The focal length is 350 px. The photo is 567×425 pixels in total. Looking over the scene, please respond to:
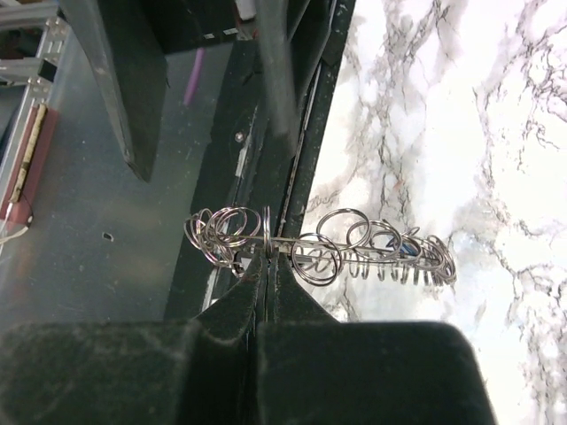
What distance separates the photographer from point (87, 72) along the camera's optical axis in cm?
58.7

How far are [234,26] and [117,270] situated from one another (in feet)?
1.356

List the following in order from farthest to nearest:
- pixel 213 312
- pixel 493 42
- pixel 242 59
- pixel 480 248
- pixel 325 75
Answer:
pixel 242 59
pixel 325 75
pixel 493 42
pixel 480 248
pixel 213 312

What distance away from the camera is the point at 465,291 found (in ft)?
1.004

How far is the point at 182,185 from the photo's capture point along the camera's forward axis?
0.457 m

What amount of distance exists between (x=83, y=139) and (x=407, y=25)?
50.2 centimetres

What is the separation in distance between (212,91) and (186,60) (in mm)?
77

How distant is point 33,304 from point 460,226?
609mm

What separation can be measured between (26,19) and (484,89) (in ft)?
2.639

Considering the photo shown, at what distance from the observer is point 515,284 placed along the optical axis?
292 millimetres

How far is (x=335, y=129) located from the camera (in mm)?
385

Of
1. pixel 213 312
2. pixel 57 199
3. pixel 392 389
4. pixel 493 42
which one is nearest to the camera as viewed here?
pixel 392 389

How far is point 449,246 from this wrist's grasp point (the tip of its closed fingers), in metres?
0.230

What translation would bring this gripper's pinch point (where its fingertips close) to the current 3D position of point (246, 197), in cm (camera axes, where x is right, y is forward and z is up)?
(-4.0, 26.5, 4.0)

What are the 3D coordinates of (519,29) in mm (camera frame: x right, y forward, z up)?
(222, 326, 175)

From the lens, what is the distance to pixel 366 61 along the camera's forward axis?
0.384 metres

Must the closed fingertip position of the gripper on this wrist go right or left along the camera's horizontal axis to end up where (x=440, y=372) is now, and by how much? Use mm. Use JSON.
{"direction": "right", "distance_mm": 20}

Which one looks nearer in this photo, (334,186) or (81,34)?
(81,34)

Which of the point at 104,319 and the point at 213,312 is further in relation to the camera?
the point at 104,319

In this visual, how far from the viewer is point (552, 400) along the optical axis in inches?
10.59

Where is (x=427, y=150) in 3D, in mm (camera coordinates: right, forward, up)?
(139, 341, 63)

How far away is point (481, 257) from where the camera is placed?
1.004 ft

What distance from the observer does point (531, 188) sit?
300 millimetres

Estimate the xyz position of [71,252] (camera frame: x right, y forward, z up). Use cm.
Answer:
(-32.5, 52.1, -5.8)

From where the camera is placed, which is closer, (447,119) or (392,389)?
(392,389)

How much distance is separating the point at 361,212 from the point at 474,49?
19.5 cm

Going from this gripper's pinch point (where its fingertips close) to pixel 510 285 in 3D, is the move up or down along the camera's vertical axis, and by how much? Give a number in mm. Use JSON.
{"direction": "down", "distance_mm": 41}
